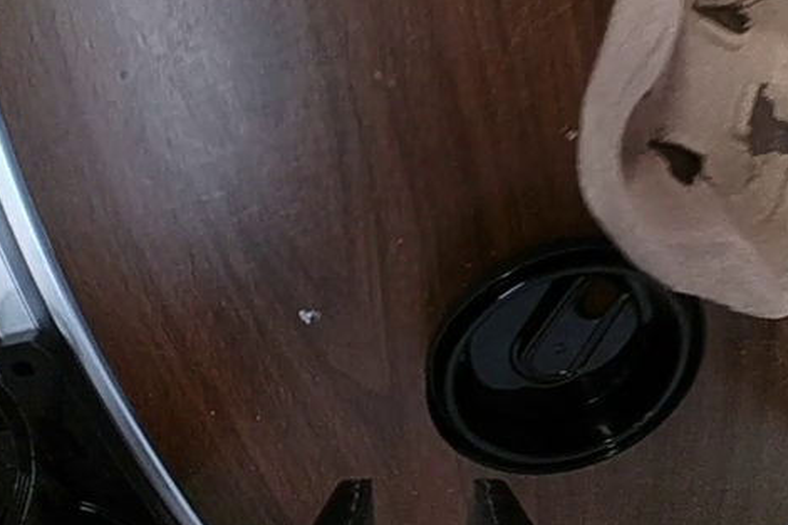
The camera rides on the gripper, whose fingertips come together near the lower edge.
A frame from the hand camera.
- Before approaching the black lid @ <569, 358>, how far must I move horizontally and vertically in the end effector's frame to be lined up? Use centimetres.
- Move the gripper 4.9 cm to the right and 2.9 cm down.
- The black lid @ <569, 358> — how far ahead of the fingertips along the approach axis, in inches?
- Approximately 3.1 in.
